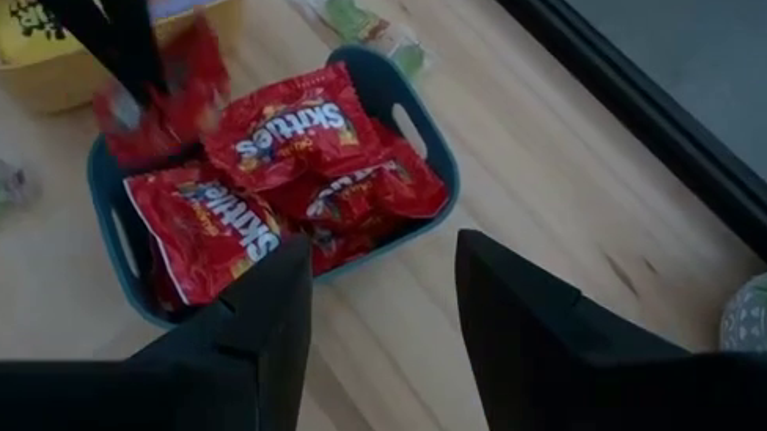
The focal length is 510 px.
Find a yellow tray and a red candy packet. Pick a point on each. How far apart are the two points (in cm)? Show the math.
Yellow tray: pixel (52, 84), depth ≈ 25.7 cm
Red candy packet: pixel (296, 129), depth ≈ 23.6 cm
Gap across the image ≈ 12.7 cm
Depth gap = 25.7 − 23.6 = 2.1 cm
Total distance = √(gap across the image² + depth gap²) = √(12.7² + 2.1²) = 12.9 cm
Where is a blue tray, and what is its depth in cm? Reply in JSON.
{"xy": [387, 92], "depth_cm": 26.6}
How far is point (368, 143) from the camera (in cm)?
24.6
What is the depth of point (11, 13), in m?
0.25
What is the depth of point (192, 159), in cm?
24.1
